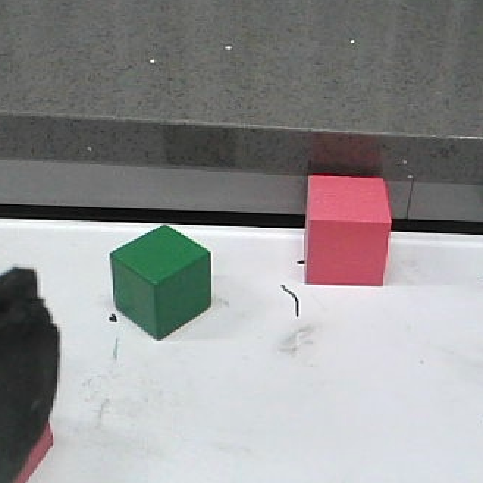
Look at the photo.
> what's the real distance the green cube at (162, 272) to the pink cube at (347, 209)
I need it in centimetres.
about 13.8 centimetres
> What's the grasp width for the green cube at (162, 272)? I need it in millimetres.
about 73 millimetres
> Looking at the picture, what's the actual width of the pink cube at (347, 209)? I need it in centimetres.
about 5.9 centimetres
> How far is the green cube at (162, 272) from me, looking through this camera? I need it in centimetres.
about 46.5 centimetres
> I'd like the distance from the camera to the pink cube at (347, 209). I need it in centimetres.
about 52.2 centimetres
